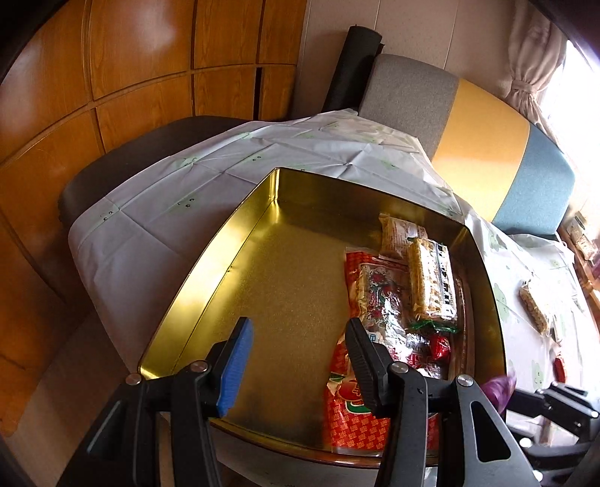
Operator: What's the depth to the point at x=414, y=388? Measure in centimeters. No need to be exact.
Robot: about 6 centimeters
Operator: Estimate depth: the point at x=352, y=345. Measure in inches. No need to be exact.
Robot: about 4 inches
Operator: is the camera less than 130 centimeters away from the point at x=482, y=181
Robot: yes
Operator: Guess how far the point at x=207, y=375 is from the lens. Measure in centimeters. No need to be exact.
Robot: about 7 centimeters
